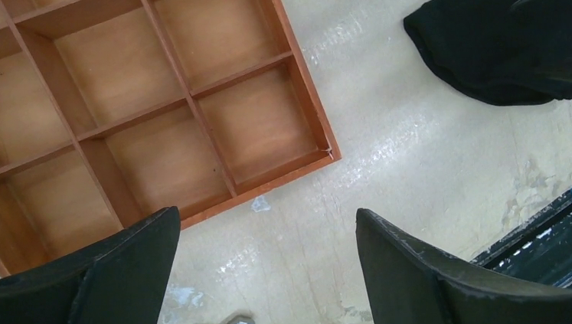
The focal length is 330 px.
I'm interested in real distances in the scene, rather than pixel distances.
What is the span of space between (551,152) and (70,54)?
465 mm

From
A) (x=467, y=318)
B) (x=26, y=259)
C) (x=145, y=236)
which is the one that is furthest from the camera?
(x=26, y=259)

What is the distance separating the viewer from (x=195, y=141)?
11.19 inches

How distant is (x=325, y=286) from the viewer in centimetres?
32.5

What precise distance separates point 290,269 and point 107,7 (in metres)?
0.27

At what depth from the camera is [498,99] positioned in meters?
0.32

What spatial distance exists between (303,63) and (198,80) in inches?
3.64

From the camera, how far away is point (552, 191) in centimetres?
35.1

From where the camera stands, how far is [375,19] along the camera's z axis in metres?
0.30

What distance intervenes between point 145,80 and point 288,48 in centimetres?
12.1

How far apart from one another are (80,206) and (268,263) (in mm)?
172

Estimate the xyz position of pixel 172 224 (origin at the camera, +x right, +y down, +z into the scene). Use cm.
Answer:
(-4.8, 2.7, 14.0)

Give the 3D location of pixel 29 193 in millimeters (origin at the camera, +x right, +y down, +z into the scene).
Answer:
(-212, 26, 269)

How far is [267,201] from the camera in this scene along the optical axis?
30.4 cm

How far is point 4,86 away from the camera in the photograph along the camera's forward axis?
0.26 metres

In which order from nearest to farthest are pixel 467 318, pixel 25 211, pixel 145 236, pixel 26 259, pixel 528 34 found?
pixel 467 318
pixel 145 236
pixel 26 259
pixel 25 211
pixel 528 34

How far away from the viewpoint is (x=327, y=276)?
0.32m

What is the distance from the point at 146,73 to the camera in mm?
270

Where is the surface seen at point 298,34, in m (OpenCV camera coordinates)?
(0.011, -0.112, 0.288)

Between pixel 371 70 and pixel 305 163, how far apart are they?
11.2cm

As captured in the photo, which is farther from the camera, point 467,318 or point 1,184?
point 1,184

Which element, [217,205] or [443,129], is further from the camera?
[443,129]
